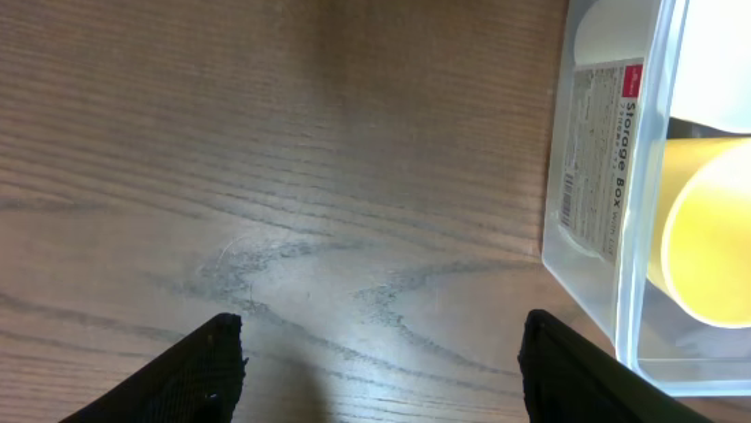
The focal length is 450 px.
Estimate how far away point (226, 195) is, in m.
0.243
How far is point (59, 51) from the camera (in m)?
0.222
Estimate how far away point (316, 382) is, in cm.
27.0
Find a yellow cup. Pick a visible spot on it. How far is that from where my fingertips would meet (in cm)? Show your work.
Where the fingertips would meet: pixel (368, 335), depth ≈ 9.5 cm
Yellow cup: pixel (729, 238), depth ≈ 19.9 cm
Ahead = object depth - fingertip depth = 19.9 - 9.5 = 10.4 cm
Right of the fingertips ≈ 16.3 cm
Down from the fingertips ≈ -0.6 cm
Distance = √(ahead² + right² + down²) = √(10.4² + 16.3² + (-0.6)²) = 19.3 cm
